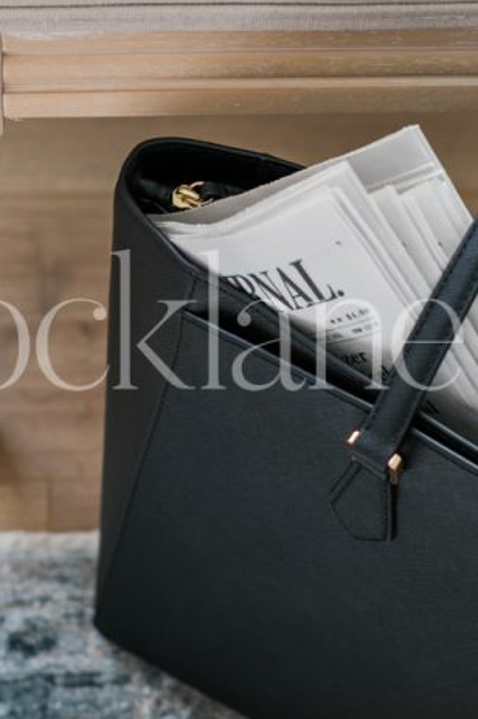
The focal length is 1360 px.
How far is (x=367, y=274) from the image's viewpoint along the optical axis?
0.55m

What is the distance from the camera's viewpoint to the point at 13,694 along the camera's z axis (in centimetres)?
75

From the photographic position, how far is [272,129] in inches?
39.4

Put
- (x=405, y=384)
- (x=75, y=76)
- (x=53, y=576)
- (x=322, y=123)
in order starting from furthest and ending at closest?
(x=322, y=123) → (x=53, y=576) → (x=75, y=76) → (x=405, y=384)

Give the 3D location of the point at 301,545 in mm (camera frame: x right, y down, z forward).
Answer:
(28, 82, 609)

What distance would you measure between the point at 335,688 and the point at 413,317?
0.21 m

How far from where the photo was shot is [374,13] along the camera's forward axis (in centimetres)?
60

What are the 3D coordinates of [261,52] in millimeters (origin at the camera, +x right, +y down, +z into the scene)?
(10, -139, 613)

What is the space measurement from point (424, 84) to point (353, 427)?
0.63 ft

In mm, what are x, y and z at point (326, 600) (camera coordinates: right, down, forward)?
(40, 110, 629)

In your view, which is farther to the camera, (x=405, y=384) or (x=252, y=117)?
(x=252, y=117)

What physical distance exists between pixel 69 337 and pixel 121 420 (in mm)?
257

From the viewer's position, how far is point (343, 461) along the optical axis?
1.83ft

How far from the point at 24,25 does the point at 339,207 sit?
0.16 metres

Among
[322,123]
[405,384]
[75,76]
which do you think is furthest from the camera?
[322,123]

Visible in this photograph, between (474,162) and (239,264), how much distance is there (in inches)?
18.8

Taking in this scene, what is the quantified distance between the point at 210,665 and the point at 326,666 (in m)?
0.08

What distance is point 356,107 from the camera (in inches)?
25.7

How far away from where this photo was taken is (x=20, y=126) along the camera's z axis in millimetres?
983

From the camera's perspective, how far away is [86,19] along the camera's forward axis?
0.58 metres

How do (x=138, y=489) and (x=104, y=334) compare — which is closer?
(x=138, y=489)

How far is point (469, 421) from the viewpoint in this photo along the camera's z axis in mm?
574
